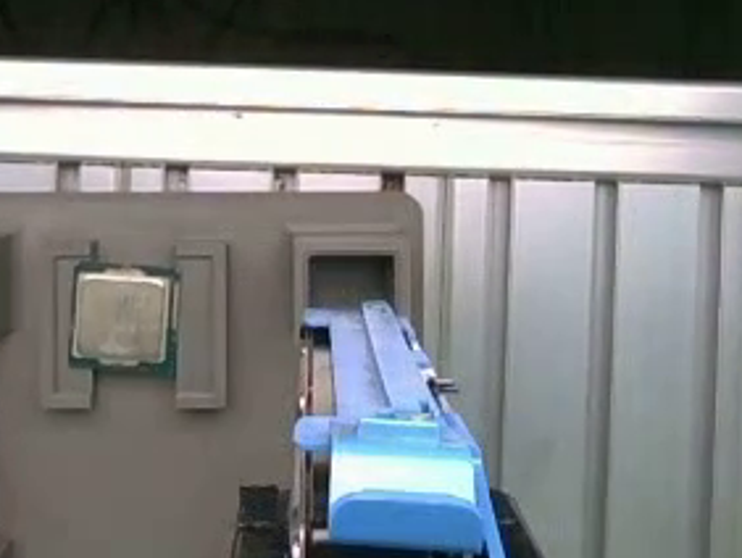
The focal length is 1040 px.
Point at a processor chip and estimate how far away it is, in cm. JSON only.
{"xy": [124, 304], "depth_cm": 36.4}
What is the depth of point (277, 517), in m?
0.141
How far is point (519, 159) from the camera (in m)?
0.387
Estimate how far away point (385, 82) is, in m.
0.386
